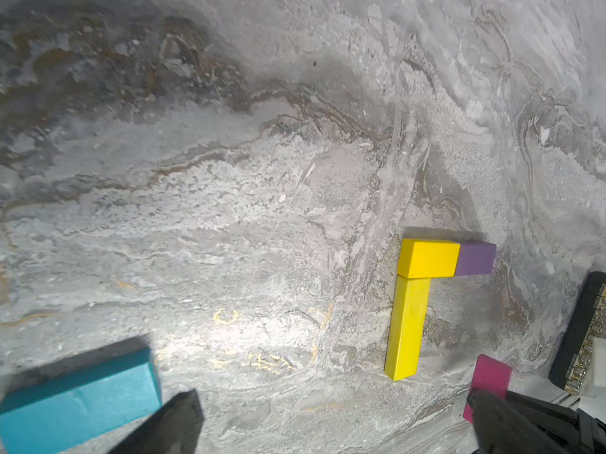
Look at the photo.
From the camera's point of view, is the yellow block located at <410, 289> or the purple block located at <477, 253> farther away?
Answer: the purple block
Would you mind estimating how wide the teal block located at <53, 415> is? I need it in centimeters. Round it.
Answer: 3 centimeters
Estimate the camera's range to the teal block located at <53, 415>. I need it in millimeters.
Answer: 135 millimeters
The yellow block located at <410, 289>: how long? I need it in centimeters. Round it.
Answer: 9 centimeters
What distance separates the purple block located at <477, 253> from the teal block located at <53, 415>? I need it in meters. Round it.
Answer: 0.31 meters
